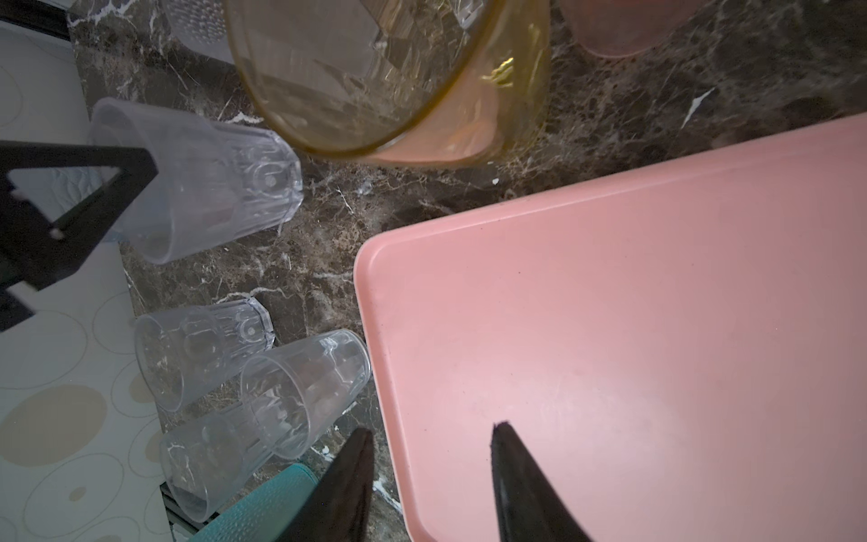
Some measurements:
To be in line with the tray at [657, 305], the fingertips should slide 123mm right.
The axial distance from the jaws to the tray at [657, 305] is 76mm.
